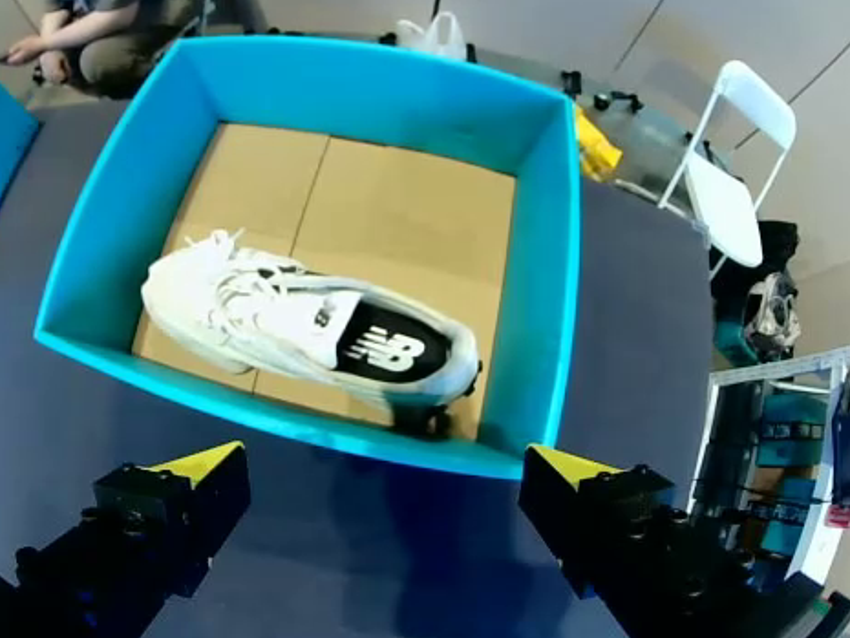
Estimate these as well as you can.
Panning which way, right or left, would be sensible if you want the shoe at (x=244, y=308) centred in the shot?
left
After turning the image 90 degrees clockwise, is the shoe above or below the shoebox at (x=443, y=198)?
above
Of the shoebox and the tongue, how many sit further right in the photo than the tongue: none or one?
one
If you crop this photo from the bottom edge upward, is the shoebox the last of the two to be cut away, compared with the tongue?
yes
